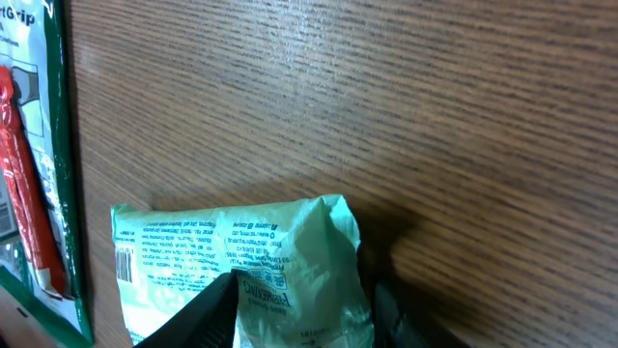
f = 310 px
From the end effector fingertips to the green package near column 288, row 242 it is 2.1 centimetres.
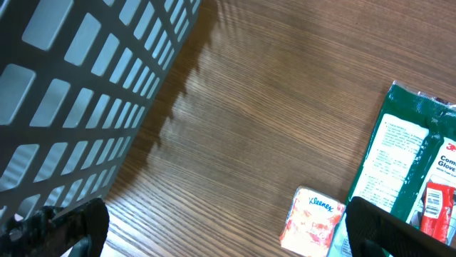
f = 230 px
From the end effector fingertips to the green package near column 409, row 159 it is 28.4 centimetres.
